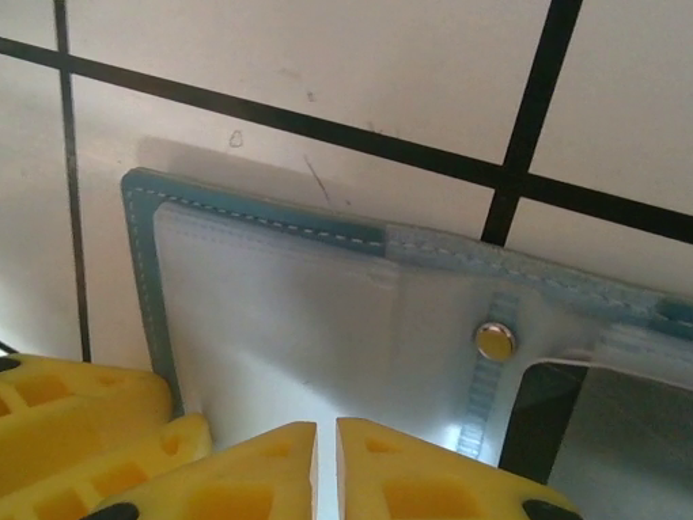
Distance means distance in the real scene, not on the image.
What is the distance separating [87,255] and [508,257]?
0.350ft

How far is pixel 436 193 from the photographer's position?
0.091 m

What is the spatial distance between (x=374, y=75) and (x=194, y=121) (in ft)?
0.131

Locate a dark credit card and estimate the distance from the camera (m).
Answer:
(553, 414), 0.089 m

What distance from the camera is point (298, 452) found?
0.251 ft

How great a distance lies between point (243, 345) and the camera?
0.382ft

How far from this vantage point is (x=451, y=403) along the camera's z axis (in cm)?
9.9

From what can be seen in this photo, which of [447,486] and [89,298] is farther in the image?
[89,298]

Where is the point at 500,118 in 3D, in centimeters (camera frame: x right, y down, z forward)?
(2.3, -2.1, 8.2)

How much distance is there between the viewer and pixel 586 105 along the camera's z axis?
0.252 feet

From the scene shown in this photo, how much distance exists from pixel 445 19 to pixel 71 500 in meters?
0.105

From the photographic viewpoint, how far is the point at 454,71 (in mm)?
83

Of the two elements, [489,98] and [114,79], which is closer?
[489,98]

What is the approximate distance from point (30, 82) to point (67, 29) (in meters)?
0.020

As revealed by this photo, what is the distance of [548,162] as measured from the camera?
8.2 centimetres

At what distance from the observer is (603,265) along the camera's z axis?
84mm

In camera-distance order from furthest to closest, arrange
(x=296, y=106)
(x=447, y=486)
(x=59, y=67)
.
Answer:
1. (x=59, y=67)
2. (x=296, y=106)
3. (x=447, y=486)

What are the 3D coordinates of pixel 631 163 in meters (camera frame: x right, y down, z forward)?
(0.040, -0.014, 0.077)
